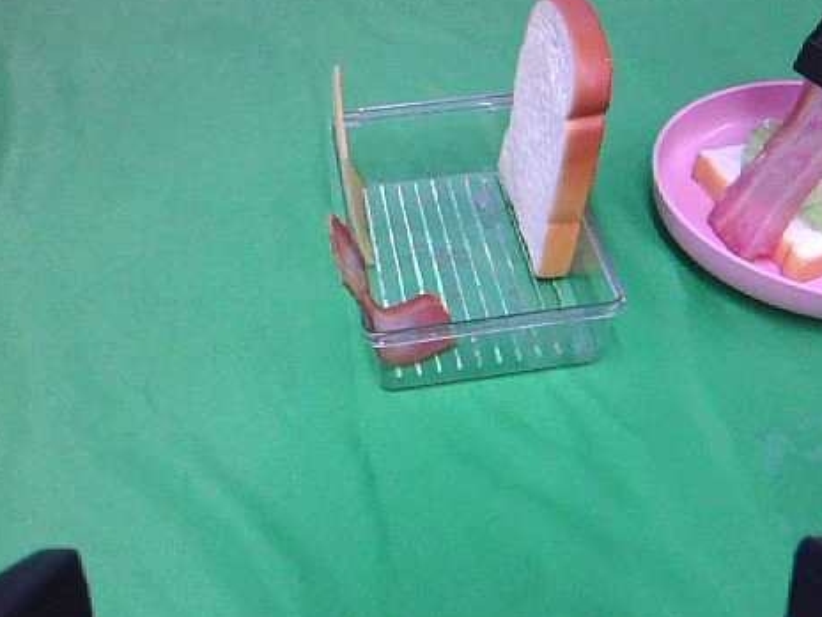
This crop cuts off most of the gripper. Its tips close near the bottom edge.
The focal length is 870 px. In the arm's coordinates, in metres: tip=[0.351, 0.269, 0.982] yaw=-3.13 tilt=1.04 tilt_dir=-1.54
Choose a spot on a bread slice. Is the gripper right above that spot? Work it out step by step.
Bread slice: at (562, 77)
Going straight down, the gripper lands: below the image
Gap right in the image ~ 0.062 m
Gap up in the image ~ 0.343 m
Image right, in the arm's axes = (cos(yaw), sin(yaw)) = (cos(-3.13), sin(-3.13)) = (-1.000, -0.012)
Image up, in the arm's axes = (-sin(yaw), cos(yaw)) = (0.012, -1.000)
Move = gap right * image right + gap up * image up = 0.062 * (-1.000, -0.012) + 0.343 * (0.012, -1.000) = (-0.058, -0.344) m
Target = tip + move = (0.351, 0.269) + (-0.058, -0.344) = (0.293, -0.075) m
Length of the move = sqrt((-0.058)**2 + (-0.344)**2) = 0.349 m
Lined up (within 0.02 m)? 0.349 >= 0.02, so no
